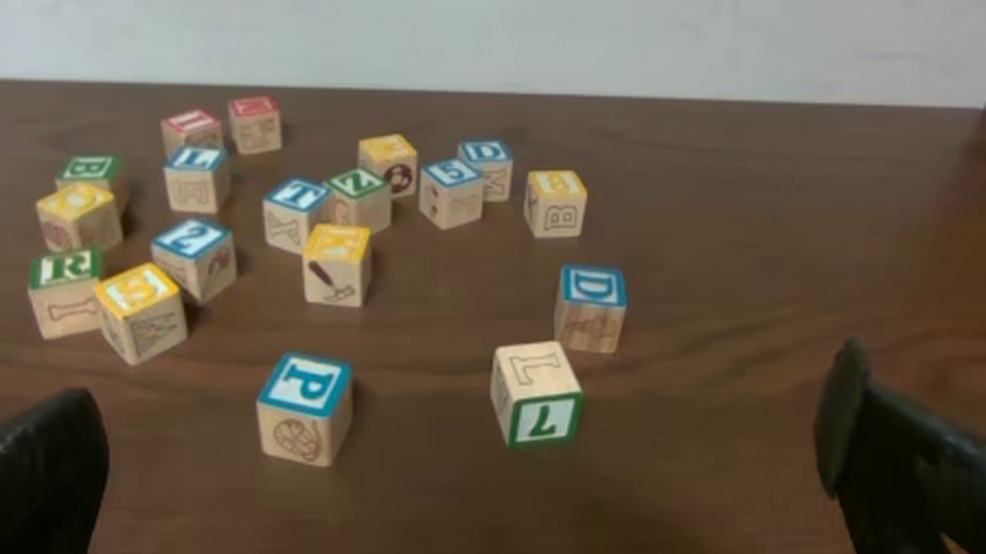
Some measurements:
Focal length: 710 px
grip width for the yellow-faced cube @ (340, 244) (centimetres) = 3.4
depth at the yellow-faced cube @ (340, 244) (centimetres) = 36.4
